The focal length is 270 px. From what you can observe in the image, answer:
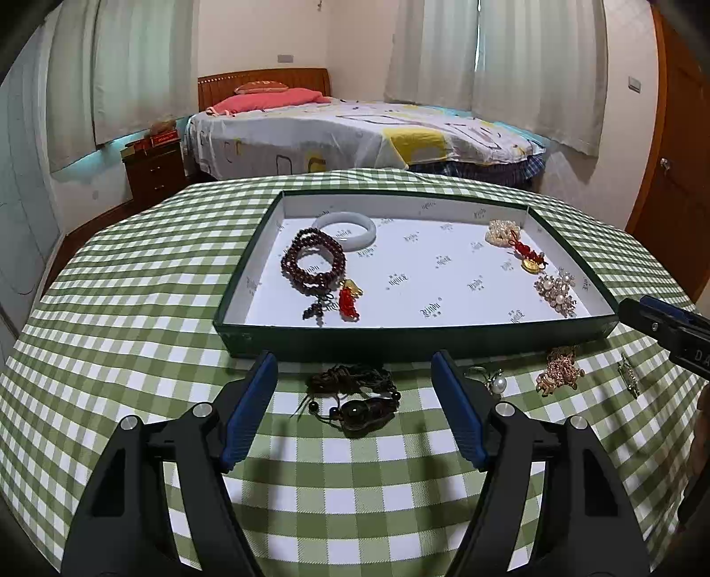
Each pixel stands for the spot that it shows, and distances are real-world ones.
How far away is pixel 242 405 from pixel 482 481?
12.7 cm

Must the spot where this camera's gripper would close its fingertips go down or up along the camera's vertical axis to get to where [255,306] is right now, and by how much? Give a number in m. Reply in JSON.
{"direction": "up", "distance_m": 0.020}

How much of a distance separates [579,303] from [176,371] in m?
0.361

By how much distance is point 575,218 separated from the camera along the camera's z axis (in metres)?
0.406

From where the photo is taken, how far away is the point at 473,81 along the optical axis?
133.9 cm

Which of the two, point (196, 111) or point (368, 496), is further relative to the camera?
point (196, 111)

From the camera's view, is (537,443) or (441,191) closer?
(537,443)

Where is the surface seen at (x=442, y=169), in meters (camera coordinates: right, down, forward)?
(0.230, -0.309, 0.649)

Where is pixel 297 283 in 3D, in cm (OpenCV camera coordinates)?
(-4.8, -0.2, 22.1)

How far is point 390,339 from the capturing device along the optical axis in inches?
5.87

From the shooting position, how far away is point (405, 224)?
308 mm

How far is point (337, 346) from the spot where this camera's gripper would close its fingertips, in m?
0.024

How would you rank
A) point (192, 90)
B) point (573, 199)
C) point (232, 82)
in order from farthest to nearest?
point (232, 82) → point (192, 90) → point (573, 199)

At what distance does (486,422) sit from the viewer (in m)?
0.069

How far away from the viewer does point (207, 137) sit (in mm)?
1277

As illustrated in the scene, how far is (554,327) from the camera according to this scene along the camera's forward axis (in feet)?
0.503

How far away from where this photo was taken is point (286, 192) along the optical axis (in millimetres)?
299

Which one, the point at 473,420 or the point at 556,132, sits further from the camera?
the point at 556,132

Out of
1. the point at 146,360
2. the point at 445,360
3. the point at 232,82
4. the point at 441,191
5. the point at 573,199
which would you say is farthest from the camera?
the point at 232,82

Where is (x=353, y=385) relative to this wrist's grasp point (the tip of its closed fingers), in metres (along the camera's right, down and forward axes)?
(-0.001, 0.023, 0.021)

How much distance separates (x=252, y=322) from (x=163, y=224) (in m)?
0.269

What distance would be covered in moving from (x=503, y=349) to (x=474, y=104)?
191.3 cm

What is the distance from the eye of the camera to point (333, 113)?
2.673ft

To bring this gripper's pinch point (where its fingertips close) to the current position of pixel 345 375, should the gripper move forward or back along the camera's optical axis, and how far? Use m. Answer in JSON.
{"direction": "forward", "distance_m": 0.021}

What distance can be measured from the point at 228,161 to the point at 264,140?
1.494 feet

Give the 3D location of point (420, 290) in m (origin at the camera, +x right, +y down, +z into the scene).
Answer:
(0.053, 0.003, 0.221)

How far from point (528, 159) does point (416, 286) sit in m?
1.469
